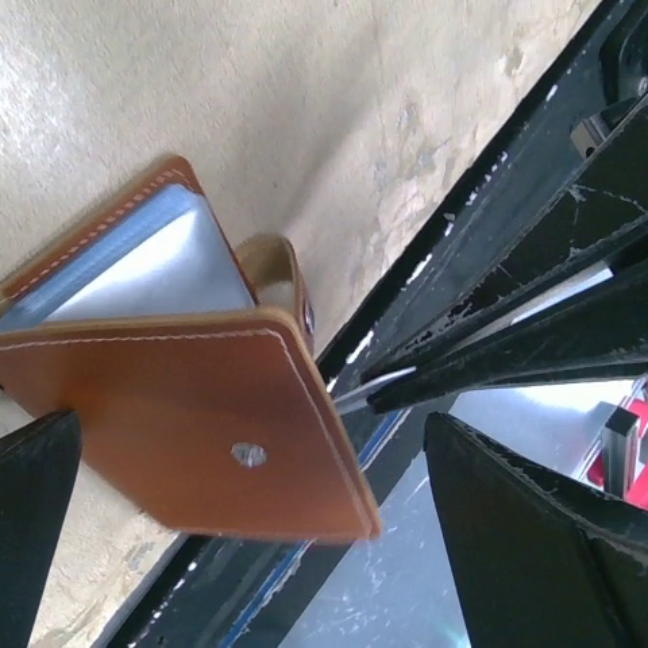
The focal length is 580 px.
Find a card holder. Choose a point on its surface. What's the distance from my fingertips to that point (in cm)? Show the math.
Where the fingertips would meet: pixel (249, 424), depth ≈ 14.8 cm
Card holder: pixel (193, 392), depth ≈ 12.8 cm
Forward = object depth − fingertip depth = 12.8 − 14.8 = -2.0 cm
Right of the fingertips ≈ -1.1 cm
Down from the fingertips ≈ -1.0 cm
Total distance = √(forward² + right² + down²) = √((-2.0)² + (-1.1)² + (-1.0)²) = 2.5 cm
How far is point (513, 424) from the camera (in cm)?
43.6
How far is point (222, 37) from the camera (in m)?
0.153
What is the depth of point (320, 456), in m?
0.142
